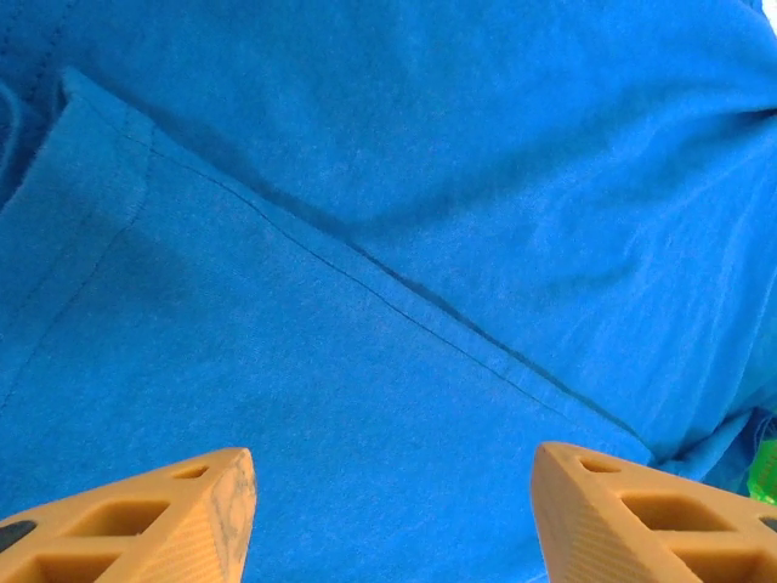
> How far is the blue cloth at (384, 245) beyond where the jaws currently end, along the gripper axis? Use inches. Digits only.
3.0
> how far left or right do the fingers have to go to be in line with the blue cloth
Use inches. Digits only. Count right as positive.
-0.1
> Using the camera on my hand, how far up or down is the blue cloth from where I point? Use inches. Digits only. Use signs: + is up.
0.7
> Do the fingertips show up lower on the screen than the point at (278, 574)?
no
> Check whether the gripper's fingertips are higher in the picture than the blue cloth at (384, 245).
no
